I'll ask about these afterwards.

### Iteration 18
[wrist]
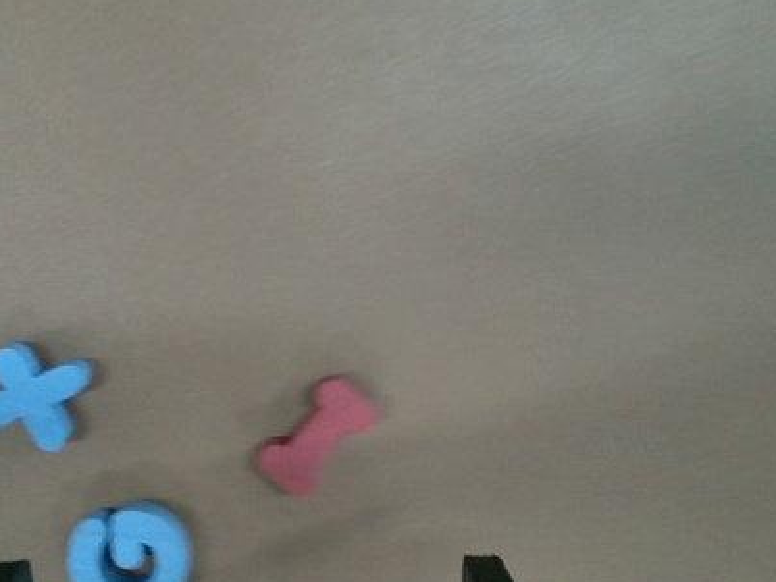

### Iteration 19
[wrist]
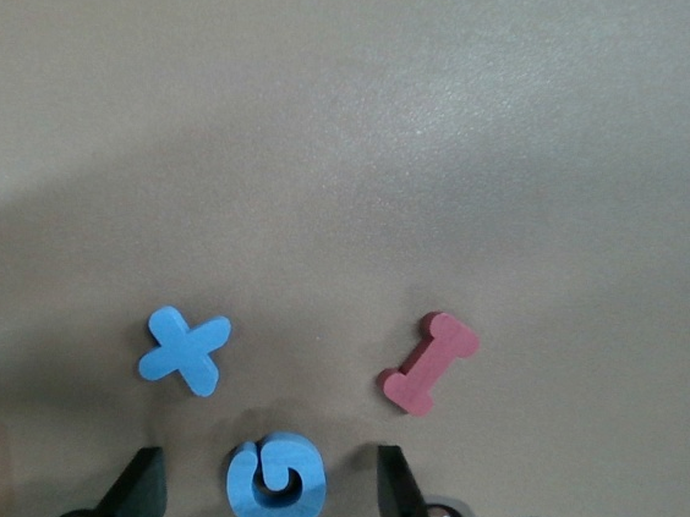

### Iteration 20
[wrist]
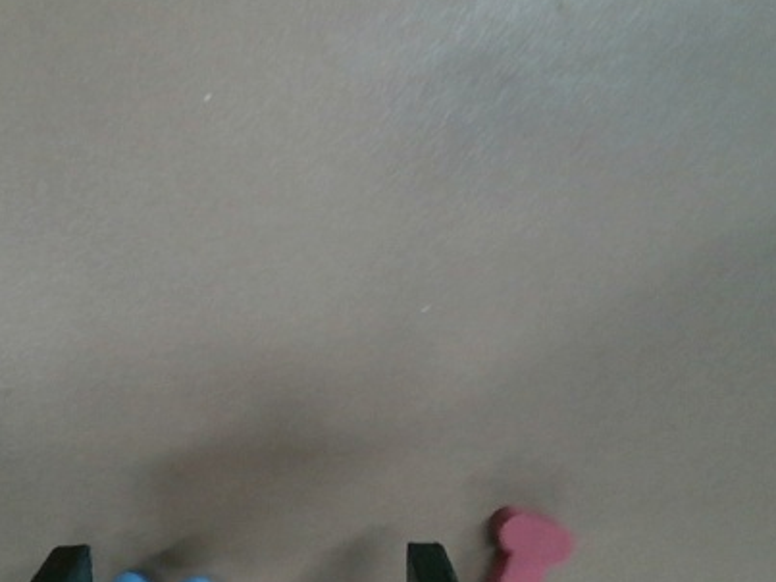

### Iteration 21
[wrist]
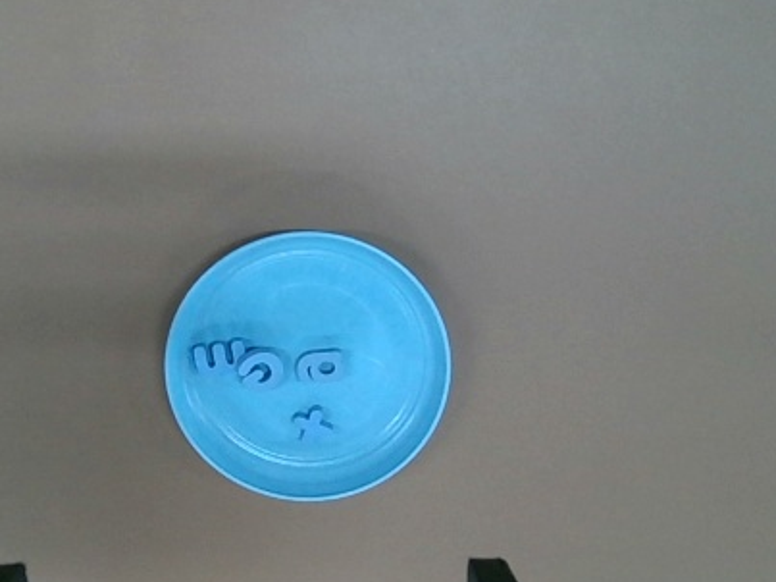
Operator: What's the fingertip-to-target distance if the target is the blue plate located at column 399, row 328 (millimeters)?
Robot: Close to 375 millimetres.
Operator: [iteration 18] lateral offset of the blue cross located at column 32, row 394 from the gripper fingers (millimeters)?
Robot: It's 59 millimetres to the left.
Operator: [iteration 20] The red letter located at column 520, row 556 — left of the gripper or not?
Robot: No
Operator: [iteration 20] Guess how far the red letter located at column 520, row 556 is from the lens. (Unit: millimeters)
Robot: Roughly 173 millimetres.
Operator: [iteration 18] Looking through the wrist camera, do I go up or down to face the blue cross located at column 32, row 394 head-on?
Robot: Up, in the camera frame.
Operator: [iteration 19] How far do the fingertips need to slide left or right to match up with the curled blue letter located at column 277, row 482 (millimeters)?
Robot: Best guess: 3 millimetres to the right.
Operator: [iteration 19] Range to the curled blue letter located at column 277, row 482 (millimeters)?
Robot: About 150 millimetres.
